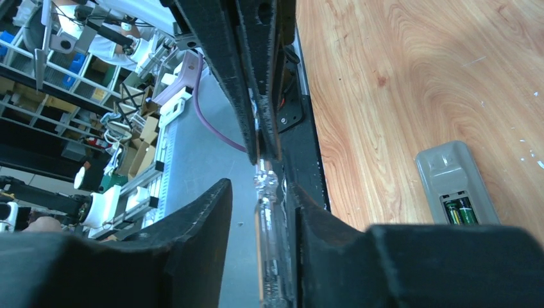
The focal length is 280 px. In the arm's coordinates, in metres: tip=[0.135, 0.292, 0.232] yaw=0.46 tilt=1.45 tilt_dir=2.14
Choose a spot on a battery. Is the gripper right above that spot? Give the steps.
Battery: pixel (454, 215)
Spot straight below the gripper: (258, 185)
Offset right in the image ≈ 0.059 m
Offset up in the image ≈ 0.017 m (measured in the arm's xy plane; from this camera angle, the point appears below the landing spot)
Image right, in the arm's axes = (cos(yaw), sin(yaw)) = (cos(0.46), sin(0.46)) = (0.896, 0.444)
Image up, in the arm's axes = (-sin(yaw), cos(yaw)) = (-0.444, 0.896)
Move = offset right · image right + offset up · image up = 0.059 · (0.896, 0.444) + 0.017 · (-0.444, 0.896) = (0.045, 0.041) m
Goal = tip + move = (0.135, 0.292) + (0.045, 0.041) = (0.180, 0.333) m
Distance to move = √(0.045² + 0.041²) = 0.061 m
Lined up (within 0.02 m)? 0.061 ≥ 0.02, so no
